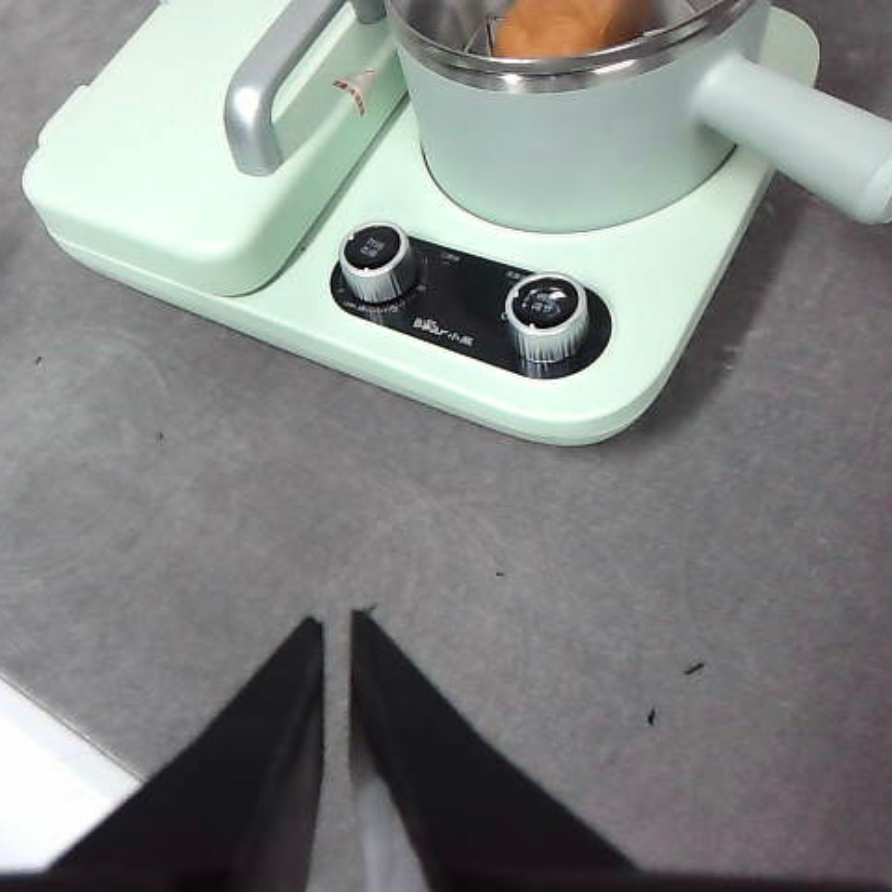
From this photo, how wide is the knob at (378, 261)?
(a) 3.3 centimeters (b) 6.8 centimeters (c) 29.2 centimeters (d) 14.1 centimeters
a
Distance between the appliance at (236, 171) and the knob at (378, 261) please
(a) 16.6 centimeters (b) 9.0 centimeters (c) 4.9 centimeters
b
